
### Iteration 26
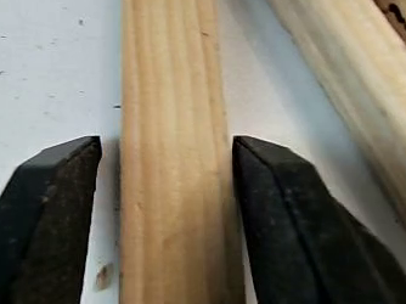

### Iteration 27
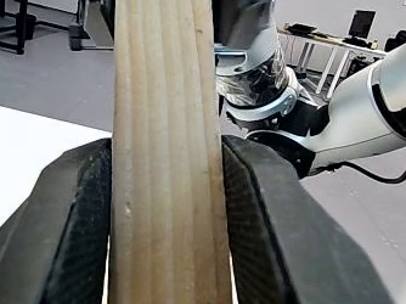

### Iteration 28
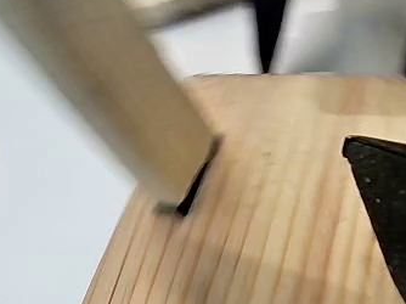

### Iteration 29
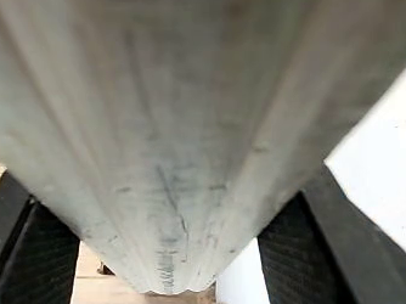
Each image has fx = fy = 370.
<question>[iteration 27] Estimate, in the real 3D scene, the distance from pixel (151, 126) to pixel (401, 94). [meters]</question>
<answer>approximately 0.289 m</answer>
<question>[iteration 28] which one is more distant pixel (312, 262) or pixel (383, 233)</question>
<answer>pixel (312, 262)</answer>
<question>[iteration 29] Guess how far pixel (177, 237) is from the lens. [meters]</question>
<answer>approximately 0.076 m</answer>
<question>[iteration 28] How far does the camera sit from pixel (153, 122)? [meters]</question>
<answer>approximately 0.133 m</answer>
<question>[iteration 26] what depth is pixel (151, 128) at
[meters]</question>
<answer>approximately 0.091 m</answer>
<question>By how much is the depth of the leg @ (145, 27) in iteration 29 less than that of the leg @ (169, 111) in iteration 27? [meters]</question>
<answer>0.057 m</answer>
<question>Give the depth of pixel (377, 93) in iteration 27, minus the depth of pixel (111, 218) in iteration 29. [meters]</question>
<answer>0.268 m</answer>
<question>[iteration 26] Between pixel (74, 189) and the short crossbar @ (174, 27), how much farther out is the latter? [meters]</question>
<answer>approximately 0.028 m</answer>
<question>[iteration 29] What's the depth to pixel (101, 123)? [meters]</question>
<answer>approximately 0.049 m</answer>
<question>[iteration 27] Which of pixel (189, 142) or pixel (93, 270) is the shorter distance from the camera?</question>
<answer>pixel (93, 270)</answer>
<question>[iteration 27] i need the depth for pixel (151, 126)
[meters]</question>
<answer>approximately 0.092 m</answer>
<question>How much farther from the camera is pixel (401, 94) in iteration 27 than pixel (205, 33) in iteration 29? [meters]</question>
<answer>0.282 m</answer>
